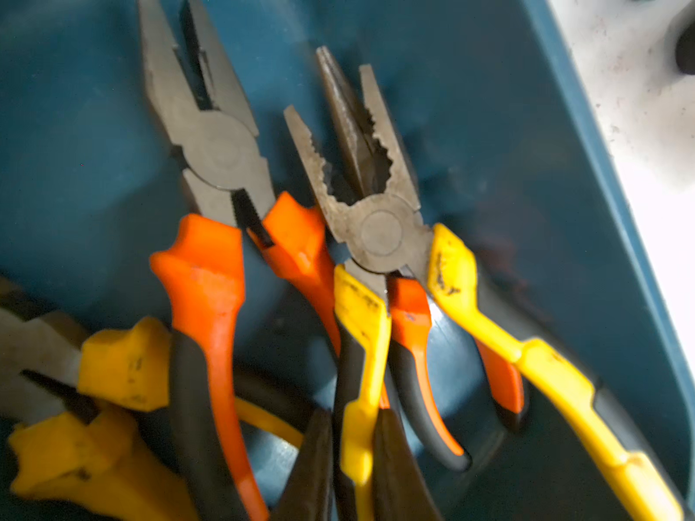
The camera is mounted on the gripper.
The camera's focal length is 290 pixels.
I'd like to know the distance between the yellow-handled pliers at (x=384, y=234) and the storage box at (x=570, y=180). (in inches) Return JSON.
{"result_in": 2.0}
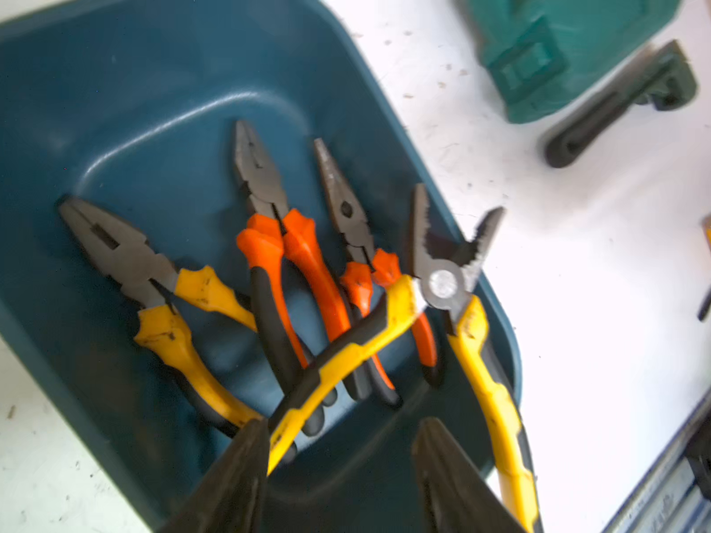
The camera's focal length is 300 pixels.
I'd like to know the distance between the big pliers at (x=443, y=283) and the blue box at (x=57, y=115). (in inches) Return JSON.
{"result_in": 7.3}
